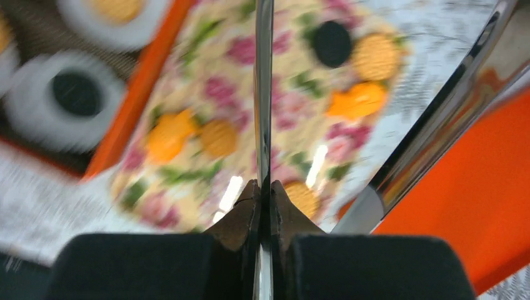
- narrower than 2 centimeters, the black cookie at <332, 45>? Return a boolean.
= false
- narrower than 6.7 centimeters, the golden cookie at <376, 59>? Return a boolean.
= true
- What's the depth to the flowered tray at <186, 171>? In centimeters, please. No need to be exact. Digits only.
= 29
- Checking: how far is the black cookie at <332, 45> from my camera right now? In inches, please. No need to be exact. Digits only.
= 11
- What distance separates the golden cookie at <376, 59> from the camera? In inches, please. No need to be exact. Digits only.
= 11
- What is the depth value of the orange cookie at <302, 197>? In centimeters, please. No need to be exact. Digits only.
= 30
